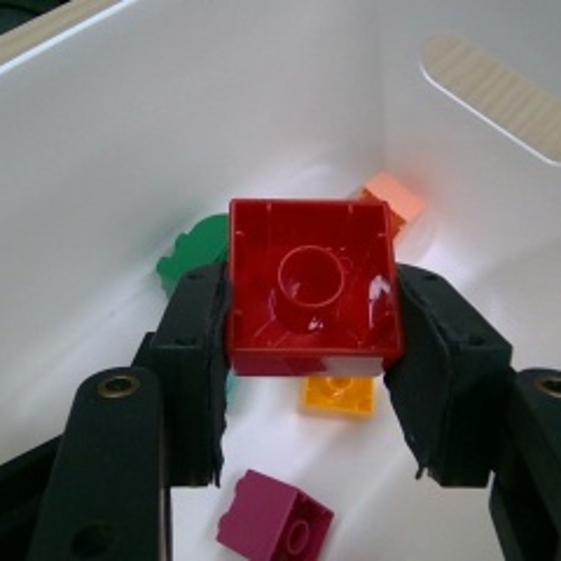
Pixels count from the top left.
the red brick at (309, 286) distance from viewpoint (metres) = 0.10
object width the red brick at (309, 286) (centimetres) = 3
